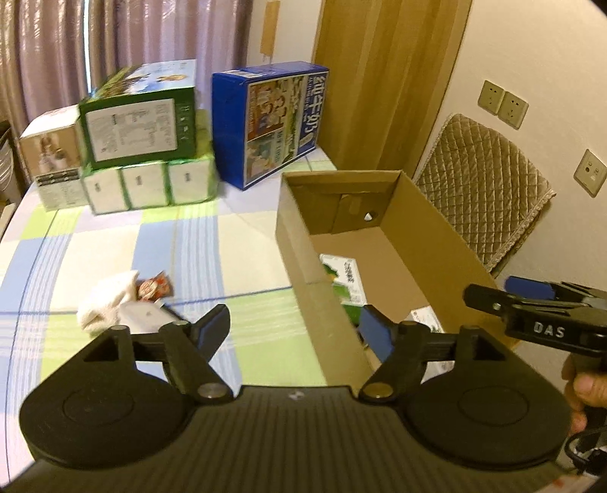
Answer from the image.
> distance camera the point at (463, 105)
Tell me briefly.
In this image, the depth of the point at (463, 105) is roughly 0.726 metres.
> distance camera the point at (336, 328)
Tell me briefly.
In this image, the depth of the point at (336, 328) is roughly 0.263 metres.
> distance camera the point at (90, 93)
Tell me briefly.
In this image, the depth of the point at (90, 93) is roughly 0.342 metres.
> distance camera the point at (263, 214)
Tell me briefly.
In this image, the depth of the point at (263, 214) is roughly 0.518 metres.
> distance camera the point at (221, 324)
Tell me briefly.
In this image, the depth of the point at (221, 324) is roughly 0.122 metres.
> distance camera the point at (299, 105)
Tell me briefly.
In this image, the depth of the point at (299, 105) is roughly 0.558 metres.
